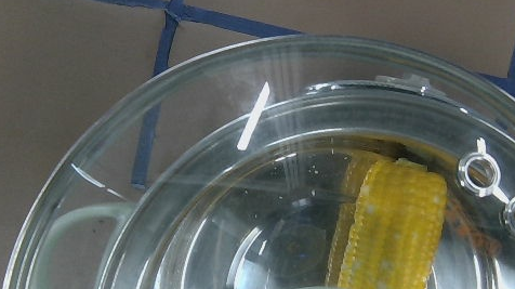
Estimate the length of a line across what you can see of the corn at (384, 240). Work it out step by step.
True size: about 4.6 cm
Endpoints: (349, 232), (435, 253)
Size in the image = sqrt((435 - 349)^2 + (253 - 232)^2) = 89 px
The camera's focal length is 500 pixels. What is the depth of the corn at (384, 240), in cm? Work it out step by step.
Distance = focal length * true size / size in the image = 500 * 4.6 / 89 = 25.8 cm
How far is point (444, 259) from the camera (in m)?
0.27
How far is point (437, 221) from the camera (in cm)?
26.3
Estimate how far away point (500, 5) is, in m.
0.35
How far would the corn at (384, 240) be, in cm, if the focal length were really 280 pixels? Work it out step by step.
Distance = focal length * true size / size in the image = 280 * 4.6 / 89 = 14.5 cm
